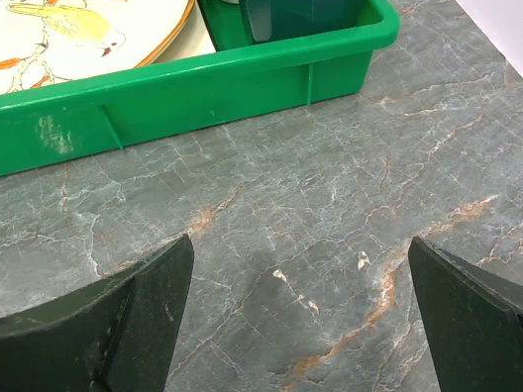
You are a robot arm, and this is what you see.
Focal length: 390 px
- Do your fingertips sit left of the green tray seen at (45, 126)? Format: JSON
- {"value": false}
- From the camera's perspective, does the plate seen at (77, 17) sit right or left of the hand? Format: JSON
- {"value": "left"}
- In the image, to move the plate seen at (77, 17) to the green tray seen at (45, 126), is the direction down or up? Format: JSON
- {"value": "down"}
